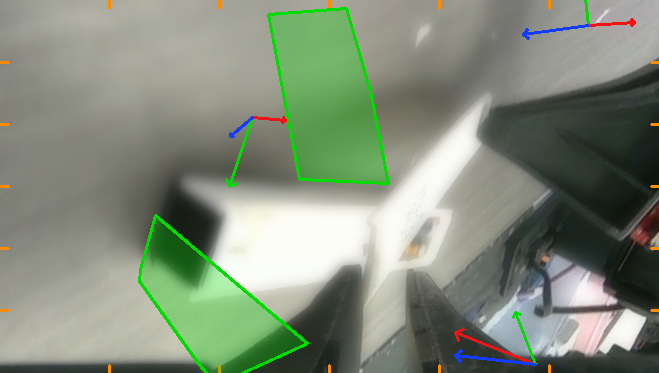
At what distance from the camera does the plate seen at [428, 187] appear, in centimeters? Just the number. 17.2
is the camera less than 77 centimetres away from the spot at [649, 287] Yes.
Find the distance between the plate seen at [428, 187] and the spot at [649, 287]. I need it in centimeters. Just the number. 34.2
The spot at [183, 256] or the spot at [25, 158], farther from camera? spot at [183, 256]
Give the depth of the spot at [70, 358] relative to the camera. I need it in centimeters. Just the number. 16.0
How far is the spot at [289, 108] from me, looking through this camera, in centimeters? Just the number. 18.3
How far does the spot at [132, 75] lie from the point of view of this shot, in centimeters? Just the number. 13.9
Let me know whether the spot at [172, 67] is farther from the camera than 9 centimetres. Yes.
